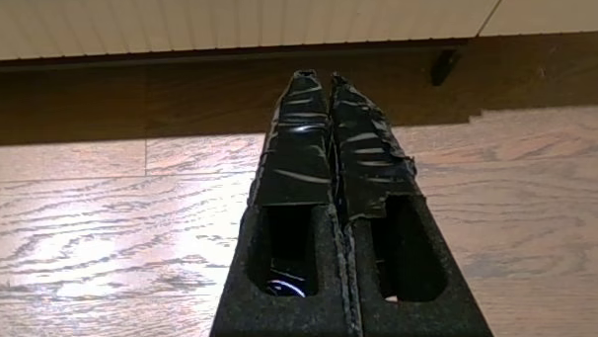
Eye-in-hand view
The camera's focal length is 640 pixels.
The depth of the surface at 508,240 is 0.694 m.
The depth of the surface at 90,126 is 0.700 m.
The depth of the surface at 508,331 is 0.673 m.
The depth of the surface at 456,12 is 0.572 m.
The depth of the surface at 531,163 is 0.718 m.
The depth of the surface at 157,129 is 0.703 m.
